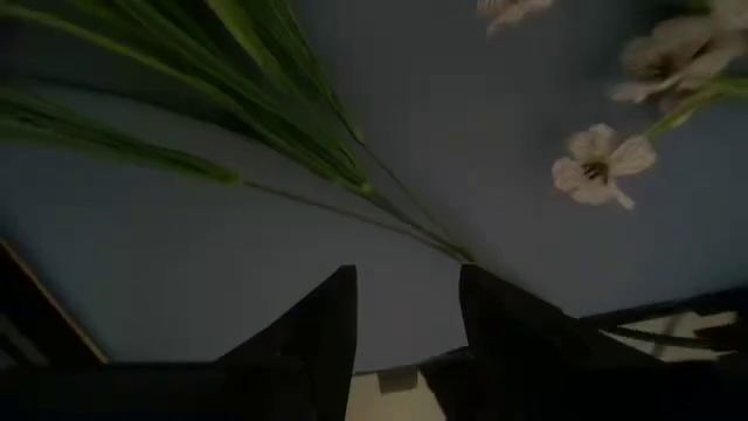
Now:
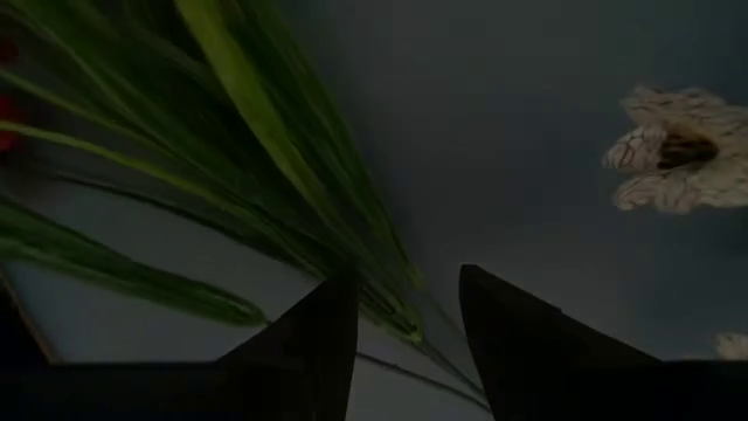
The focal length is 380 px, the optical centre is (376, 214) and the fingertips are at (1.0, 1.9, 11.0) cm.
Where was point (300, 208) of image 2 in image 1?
[259, 81]
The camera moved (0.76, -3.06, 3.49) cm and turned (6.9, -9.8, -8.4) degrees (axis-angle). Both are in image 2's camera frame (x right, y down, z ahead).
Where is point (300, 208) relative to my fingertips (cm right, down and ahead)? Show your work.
Match in image 1: (259, 81)
Lens distortion: small
Without the rotation = (259, 81) rotated by (-6.9, 9.8, 8.4) degrees = (346, 124)
Disparity in y = 124 - 208 = -84 px
Pixels from centre = 124 - 214 = -90 px
Depth = (focal length * move down - pixels from centre * move ahead) / disparity = (380 * (-3.06) - (-90) * 3.49) / (-84) = (-1162.8 - (-314.1)) / (-84) = -848.7 / (-84) = 10.1 cm
Right of the camera = (x - centre x) * depth / focal length = (300 - 376) * 10.1 / 380 = -2.0 cm
Down from the camera = (y - centre y) * depth / focal length = (208 - 214) * 10.1 / 380 = -0.2 cm
Offset = (right, down, depth) - fingertips = (-2.0, -0.2, 10.1) - (1.0, 1.9, 11.0) = (-3.0, -2.1, -0.9) cm
If I closed now, would that point be between the fingertips? no
